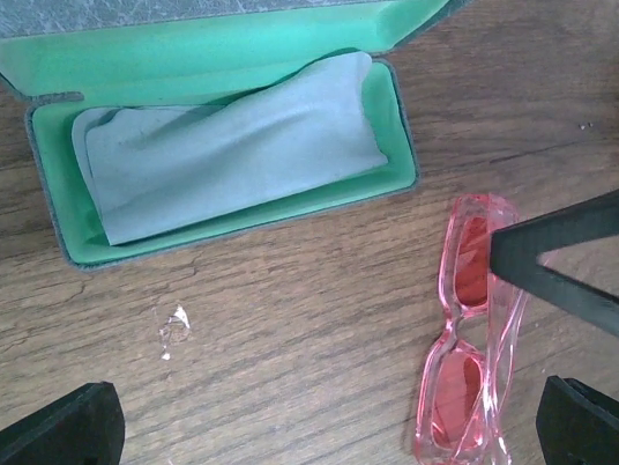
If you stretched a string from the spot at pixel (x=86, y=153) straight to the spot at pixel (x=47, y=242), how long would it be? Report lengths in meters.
About 0.04 m apart.
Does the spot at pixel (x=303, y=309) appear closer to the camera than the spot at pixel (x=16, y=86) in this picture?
no
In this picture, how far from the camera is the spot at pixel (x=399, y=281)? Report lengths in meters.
It's about 0.24 m away.
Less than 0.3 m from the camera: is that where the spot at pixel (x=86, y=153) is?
yes
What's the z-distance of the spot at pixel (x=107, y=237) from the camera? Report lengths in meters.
The camera is 0.18 m from the spot at pixel (x=107, y=237).
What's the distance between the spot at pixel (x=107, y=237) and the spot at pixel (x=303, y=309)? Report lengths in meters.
About 0.09 m, straight-line.
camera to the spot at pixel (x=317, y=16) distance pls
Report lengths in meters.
Roughly 0.19 m.
